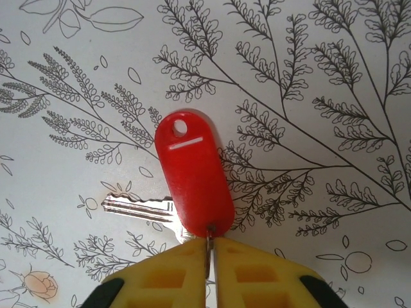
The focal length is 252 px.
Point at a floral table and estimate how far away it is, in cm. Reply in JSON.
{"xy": [321, 96], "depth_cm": 8.2}
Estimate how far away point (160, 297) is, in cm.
5.7
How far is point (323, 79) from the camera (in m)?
0.080
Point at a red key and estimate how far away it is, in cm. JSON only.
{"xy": [192, 168], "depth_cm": 9.2}
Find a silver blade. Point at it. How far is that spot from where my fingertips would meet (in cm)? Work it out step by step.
Where the fingertips would meet: pixel (210, 249), depth ~ 9.3 cm
Silver blade: pixel (135, 207), depth ~ 10.4 cm
Ahead = object depth - fingertip depth = 10.4 - 9.3 = 1.1 cm
Right of the fingertips ~ -3.1 cm
Down from the fingertips ~ -1.3 cm
Distance = sqrt(ahead**2 + right**2 + down**2) = sqrt(1.1**2 + (-3.1)**2 + (-1.3)**2) = 3.5 cm
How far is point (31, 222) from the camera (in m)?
0.117
